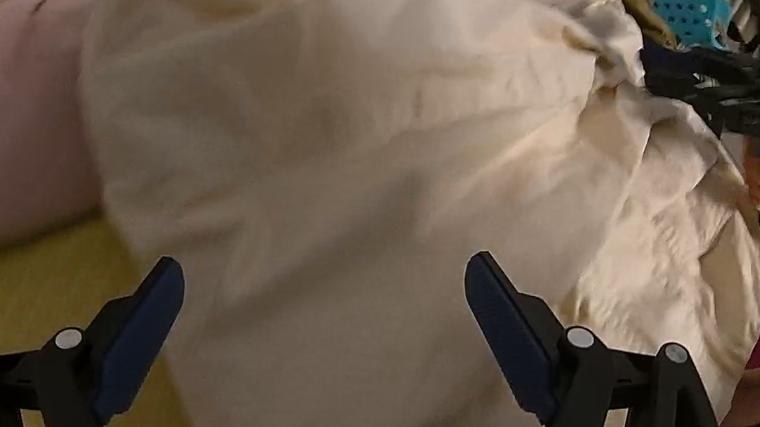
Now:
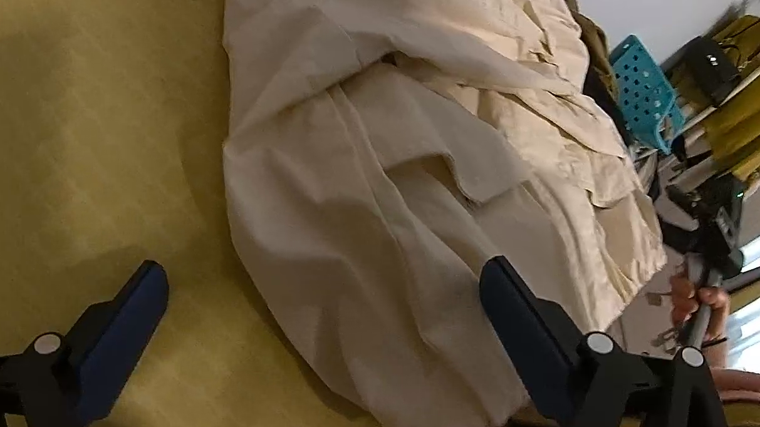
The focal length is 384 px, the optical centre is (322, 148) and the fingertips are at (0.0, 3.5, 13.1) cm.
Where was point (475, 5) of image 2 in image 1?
[505, 115]
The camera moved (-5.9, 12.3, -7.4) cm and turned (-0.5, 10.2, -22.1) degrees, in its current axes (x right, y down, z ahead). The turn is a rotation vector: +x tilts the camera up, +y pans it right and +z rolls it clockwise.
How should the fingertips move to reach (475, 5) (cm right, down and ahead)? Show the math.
Same point in image 1: (505, 115)
Lens distortion: too large to triangulate
Estimated depth ≈ 25.0 cm
Right of the camera ≈ 11.2 cm
Down from the camera ≈ -10.4 cm
From the fingertips = (right, down, depth) - fingertips = (11.2, -10.4, 25.0) - (0.0, 3.5, 13.1) = (11.2, -13.9, 11.9) cm
Would closing now pinch that exact spot? no
